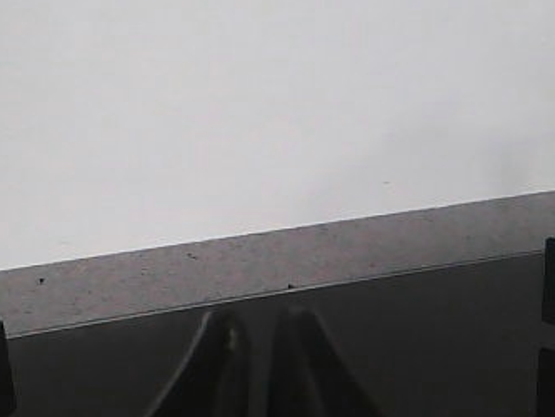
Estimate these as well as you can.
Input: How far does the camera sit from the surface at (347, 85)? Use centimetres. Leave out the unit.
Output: 58.0
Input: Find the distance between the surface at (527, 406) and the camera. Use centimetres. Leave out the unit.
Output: 41.3
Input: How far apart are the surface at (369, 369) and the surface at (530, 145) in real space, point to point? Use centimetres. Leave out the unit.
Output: 27.5
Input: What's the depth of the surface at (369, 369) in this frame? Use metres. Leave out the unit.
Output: 0.448
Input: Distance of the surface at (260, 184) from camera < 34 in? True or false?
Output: true
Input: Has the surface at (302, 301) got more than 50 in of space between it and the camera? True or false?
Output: false
